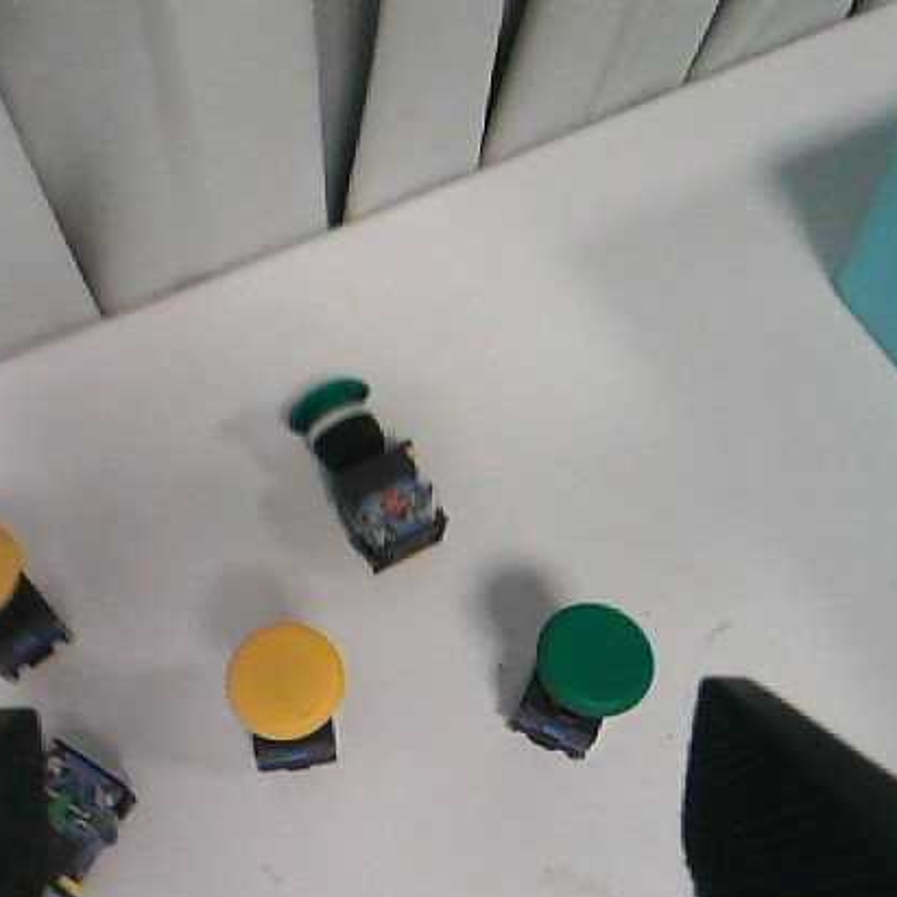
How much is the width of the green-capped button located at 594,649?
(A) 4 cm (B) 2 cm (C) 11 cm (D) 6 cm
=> A
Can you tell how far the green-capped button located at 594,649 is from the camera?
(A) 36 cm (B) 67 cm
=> A
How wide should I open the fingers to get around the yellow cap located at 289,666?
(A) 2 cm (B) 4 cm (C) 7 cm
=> B
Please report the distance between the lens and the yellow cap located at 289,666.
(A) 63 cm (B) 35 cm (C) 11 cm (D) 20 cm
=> B
